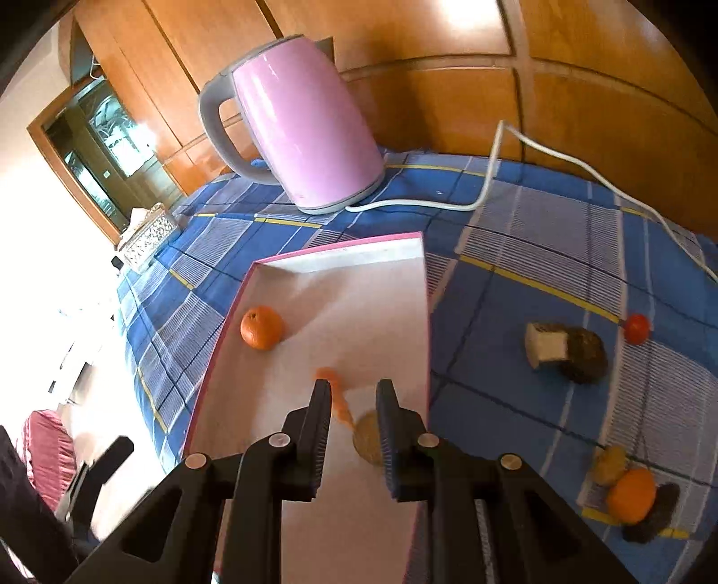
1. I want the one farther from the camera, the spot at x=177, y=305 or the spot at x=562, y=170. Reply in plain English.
It's the spot at x=177, y=305.
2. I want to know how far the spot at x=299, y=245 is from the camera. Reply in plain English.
Looks like 13.1 inches.
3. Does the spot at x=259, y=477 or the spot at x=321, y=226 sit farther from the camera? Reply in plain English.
Looks like the spot at x=321, y=226.
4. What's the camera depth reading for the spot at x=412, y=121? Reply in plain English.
Roughly 14.1 inches.
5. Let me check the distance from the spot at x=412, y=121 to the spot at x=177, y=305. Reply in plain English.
Around 18.9 inches.
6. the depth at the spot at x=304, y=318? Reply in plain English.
Its depth is about 10.1 inches.
